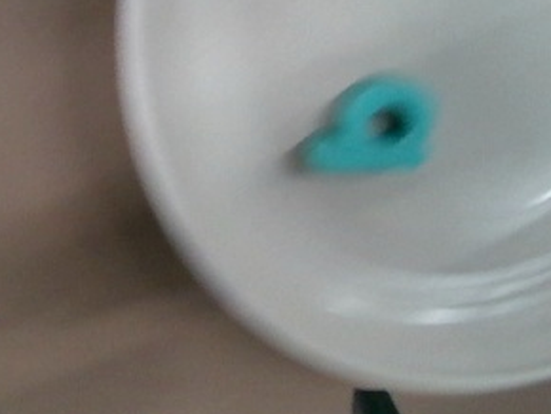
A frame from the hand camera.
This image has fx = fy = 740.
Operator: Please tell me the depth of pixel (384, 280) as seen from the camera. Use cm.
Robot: 21.5 cm
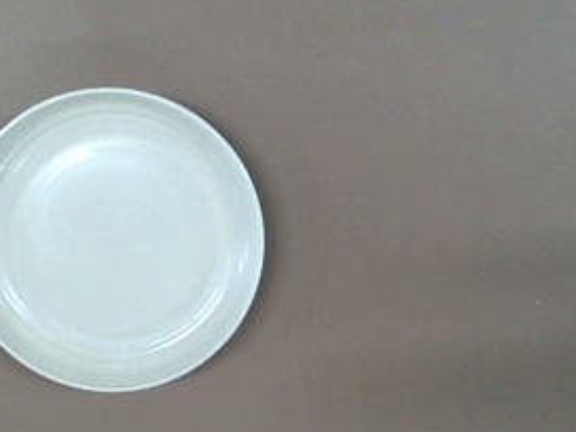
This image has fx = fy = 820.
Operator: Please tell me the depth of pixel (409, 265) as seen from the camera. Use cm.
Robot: 56.3 cm
